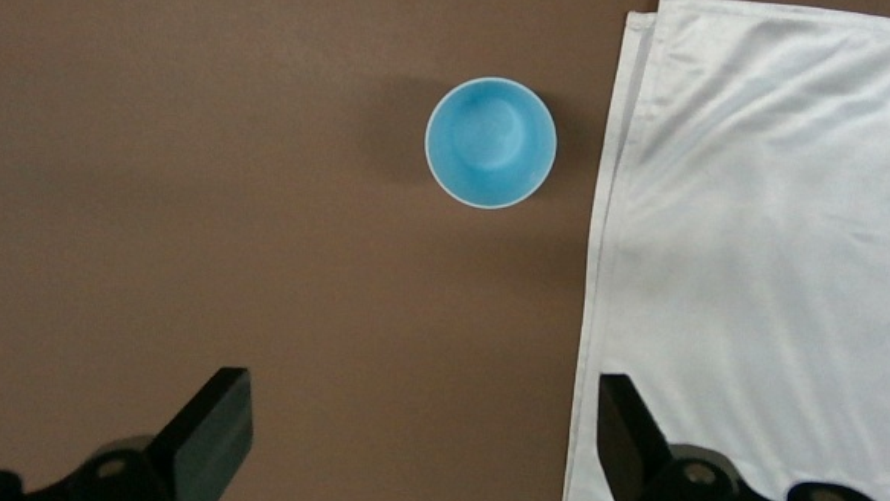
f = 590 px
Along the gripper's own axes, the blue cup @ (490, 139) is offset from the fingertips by 30 mm to the right, 65 mm up and 271 mm forward.
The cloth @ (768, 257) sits 433 mm from the camera.
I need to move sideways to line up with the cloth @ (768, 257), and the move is 235 mm to the right.
